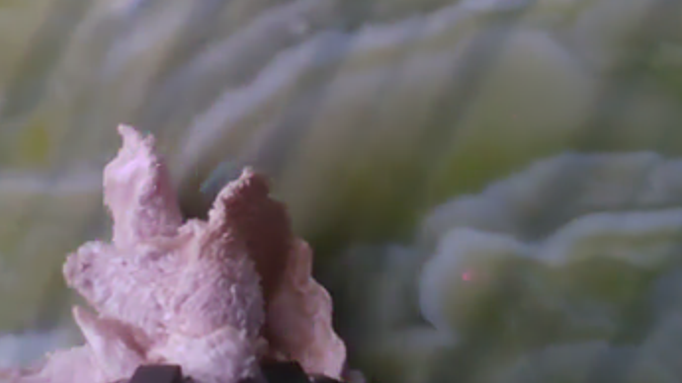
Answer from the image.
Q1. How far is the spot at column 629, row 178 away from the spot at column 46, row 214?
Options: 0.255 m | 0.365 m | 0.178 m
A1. 0.178 m

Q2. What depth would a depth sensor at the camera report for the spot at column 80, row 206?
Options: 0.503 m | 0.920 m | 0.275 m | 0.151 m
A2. 0.275 m

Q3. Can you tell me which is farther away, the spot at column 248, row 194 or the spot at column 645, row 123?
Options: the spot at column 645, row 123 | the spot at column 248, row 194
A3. the spot at column 645, row 123

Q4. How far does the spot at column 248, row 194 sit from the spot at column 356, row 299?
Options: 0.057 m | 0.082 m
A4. 0.082 m

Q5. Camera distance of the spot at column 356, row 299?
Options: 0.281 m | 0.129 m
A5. 0.281 m

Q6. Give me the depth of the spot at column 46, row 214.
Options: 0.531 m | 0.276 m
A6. 0.276 m

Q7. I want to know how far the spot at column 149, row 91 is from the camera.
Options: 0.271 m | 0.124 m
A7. 0.271 m

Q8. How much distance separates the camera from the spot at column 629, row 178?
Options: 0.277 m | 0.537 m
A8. 0.277 m

